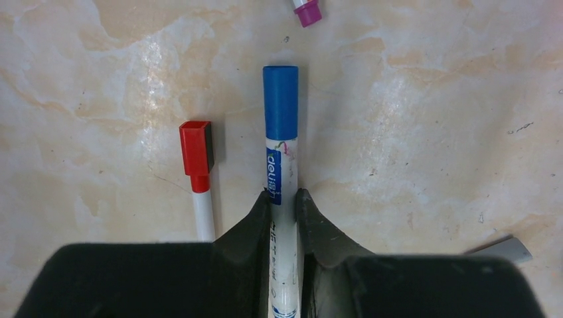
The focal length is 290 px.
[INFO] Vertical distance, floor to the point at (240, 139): 0.0 cm
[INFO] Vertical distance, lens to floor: 13.5 cm
